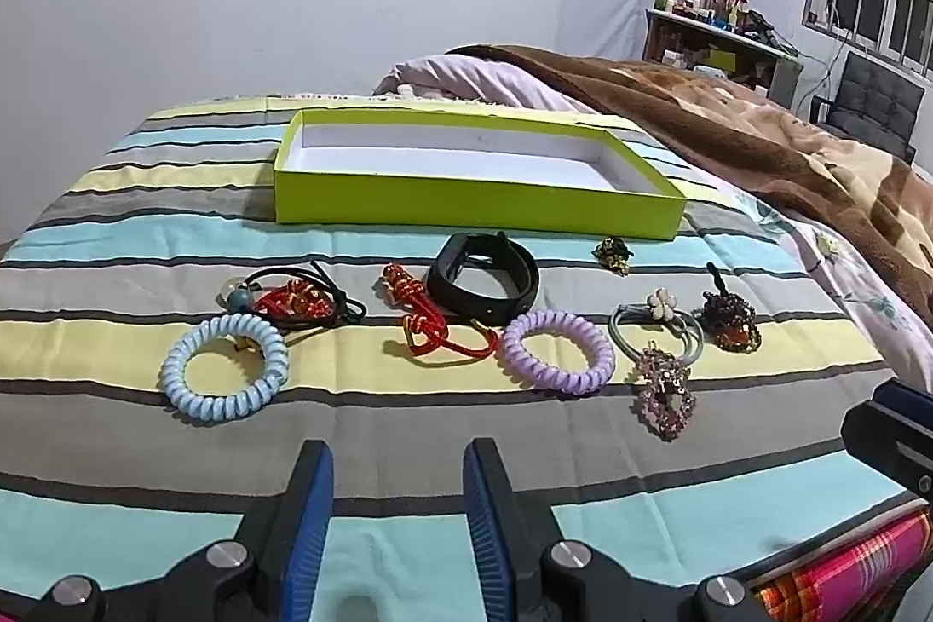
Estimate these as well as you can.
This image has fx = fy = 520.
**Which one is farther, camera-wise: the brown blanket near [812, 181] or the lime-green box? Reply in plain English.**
Looks like the brown blanket.

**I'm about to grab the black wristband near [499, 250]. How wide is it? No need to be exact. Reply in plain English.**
roughly 2 inches

